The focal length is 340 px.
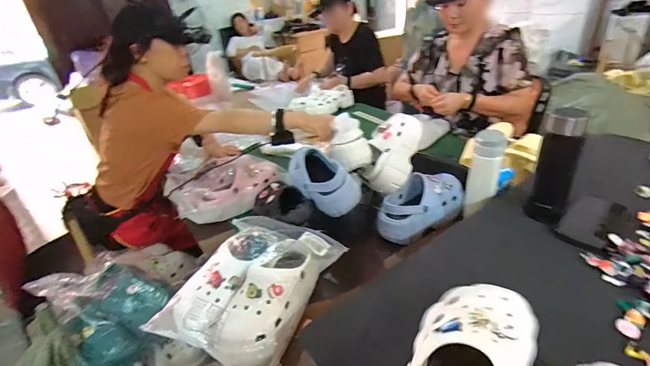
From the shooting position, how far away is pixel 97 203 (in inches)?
40.16

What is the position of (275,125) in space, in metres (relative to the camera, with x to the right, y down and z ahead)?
(-0.137, -0.159, 0.944)

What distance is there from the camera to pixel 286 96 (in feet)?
6.912

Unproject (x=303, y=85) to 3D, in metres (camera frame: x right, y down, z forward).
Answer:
(-0.120, -0.555, 1.940)

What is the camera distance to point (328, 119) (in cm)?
93.7

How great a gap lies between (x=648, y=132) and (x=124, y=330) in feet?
8.612

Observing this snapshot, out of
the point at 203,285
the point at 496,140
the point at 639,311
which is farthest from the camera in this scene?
the point at 496,140

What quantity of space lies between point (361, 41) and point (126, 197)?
1.419 meters

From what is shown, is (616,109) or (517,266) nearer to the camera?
(517,266)

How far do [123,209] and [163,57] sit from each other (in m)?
0.484

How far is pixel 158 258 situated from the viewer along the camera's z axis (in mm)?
1039

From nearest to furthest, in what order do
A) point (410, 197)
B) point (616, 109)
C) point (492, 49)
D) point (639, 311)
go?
point (639, 311) < point (410, 197) < point (492, 49) < point (616, 109)

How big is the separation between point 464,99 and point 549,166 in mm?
666

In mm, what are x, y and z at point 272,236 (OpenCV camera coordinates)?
(-104, 106, 670)

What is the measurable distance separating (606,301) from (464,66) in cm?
106.4

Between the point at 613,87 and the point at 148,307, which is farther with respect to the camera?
the point at 613,87

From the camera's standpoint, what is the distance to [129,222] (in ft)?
3.612

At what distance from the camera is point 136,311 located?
0.777m

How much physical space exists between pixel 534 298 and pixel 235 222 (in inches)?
23.72

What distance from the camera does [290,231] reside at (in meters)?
0.693

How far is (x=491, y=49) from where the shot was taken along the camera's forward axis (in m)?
1.251

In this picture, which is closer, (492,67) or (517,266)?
(517,266)

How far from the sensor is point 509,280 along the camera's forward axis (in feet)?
1.729
